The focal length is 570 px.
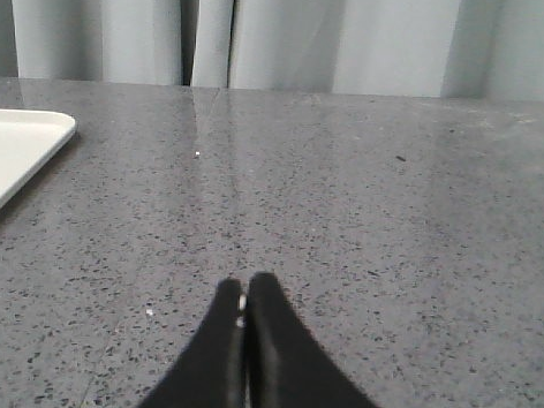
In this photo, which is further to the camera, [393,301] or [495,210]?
[495,210]

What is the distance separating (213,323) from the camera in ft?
0.307

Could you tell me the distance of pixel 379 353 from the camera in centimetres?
25.1

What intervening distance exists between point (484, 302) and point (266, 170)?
185 millimetres

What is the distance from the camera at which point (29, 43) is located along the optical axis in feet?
1.998

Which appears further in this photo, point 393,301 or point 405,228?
point 405,228

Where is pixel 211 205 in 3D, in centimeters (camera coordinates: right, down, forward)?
(-3.9, 0.1, 36.4)

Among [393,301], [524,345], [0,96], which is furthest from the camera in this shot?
[0,96]

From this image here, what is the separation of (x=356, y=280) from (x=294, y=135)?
21.8 centimetres

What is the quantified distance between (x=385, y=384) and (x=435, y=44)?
0.458m

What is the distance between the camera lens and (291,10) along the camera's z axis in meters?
0.598

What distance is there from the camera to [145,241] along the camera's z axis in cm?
32.0

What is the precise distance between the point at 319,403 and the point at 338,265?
23.9 cm

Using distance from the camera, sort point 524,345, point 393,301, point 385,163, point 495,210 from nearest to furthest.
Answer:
point 524,345, point 393,301, point 495,210, point 385,163

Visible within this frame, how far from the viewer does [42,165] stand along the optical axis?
0.386m

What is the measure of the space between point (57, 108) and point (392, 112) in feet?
1.068

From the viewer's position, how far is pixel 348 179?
41.3cm

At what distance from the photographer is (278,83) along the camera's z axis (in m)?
0.631

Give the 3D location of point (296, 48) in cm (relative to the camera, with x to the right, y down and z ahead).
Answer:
(2.8, -17.2, 62.2)

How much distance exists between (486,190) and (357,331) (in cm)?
19.4

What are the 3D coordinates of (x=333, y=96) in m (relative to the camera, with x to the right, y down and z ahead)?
(0.066, -0.116, 0.607)

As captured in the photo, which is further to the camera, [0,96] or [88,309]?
[0,96]

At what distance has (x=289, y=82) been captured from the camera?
637 mm
